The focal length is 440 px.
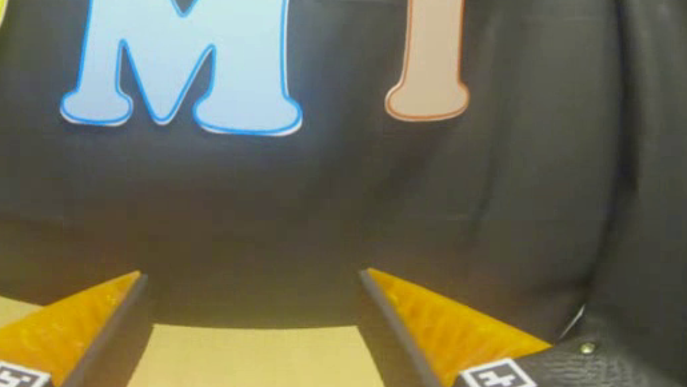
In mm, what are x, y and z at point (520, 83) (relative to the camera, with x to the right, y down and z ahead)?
(295, -182, 637)

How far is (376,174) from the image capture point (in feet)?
2.20

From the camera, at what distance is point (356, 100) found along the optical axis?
628 millimetres

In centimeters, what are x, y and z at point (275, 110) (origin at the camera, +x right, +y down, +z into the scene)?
(-9.9, -13.7, 60.9)

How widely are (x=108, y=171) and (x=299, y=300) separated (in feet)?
1.29

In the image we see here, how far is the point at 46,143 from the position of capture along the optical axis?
1.822ft

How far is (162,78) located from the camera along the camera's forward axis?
563 mm

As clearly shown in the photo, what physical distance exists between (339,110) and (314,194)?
15.1 cm

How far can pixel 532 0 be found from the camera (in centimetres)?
59.5

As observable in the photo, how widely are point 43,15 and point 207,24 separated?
0.927 ft

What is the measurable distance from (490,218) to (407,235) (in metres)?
0.14

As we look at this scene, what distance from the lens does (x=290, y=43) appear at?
1.910 feet

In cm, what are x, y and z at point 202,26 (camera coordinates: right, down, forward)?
(-20.2, -27.2, 54.9)

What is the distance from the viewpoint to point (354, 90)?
0.62 metres

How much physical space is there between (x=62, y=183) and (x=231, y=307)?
36.3 centimetres

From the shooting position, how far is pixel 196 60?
56.4 centimetres

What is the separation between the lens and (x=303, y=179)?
65.1 cm

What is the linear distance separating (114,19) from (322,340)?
64.8 cm
